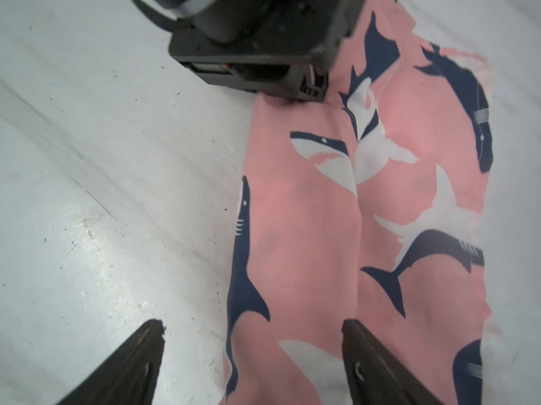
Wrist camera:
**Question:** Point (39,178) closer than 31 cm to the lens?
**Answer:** Yep

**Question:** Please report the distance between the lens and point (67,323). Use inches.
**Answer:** Approximately 5.7 in

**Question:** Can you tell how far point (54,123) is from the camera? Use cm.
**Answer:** Approximately 15.7 cm

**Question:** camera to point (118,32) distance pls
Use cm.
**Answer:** Approximately 17.6 cm

